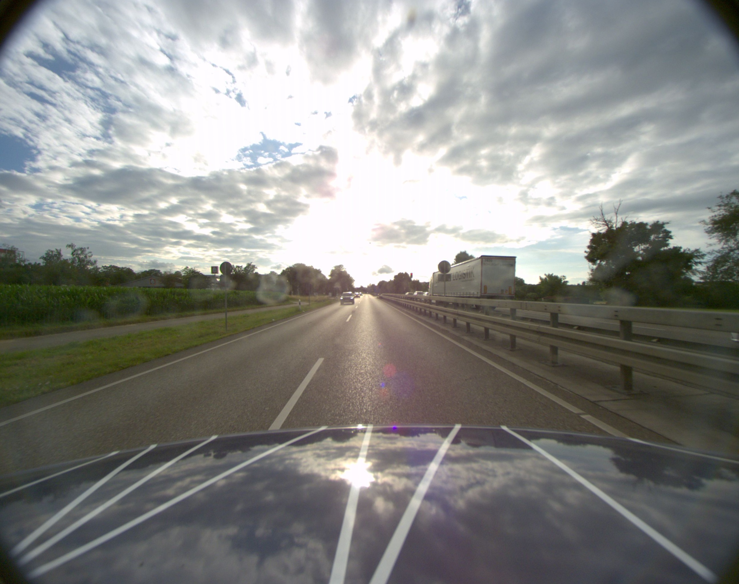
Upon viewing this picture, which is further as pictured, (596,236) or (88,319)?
(596,236)

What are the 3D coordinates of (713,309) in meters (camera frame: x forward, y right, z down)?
(47.62, 62.87, 2.63)

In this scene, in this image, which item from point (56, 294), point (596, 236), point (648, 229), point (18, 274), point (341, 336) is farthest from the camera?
point (18, 274)

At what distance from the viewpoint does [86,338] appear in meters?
11.0

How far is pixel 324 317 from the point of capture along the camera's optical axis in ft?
57.4

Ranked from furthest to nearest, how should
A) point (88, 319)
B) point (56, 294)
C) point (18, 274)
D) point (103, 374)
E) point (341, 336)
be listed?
1. point (18, 274)
2. point (88, 319)
3. point (56, 294)
4. point (341, 336)
5. point (103, 374)

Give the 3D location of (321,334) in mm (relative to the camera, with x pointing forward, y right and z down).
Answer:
(10398, -1967, 1605)

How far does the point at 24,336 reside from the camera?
1016 cm

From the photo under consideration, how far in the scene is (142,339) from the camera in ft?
35.0

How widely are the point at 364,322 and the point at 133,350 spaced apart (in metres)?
9.29

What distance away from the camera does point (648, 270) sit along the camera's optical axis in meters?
16.8

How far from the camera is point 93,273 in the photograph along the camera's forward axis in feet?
248

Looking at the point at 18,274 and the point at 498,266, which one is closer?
the point at 498,266

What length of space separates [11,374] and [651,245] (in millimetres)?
30086

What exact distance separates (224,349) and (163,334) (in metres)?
6.14

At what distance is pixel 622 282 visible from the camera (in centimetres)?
1825

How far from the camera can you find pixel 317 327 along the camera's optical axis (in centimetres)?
1264

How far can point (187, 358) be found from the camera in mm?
7197

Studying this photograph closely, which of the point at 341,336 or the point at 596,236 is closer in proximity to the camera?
the point at 341,336

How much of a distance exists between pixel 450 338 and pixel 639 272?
17.7 meters

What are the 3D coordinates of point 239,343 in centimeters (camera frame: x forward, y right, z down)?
(928, -471, 172)

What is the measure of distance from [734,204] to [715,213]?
64.9 inches

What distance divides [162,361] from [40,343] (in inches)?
304
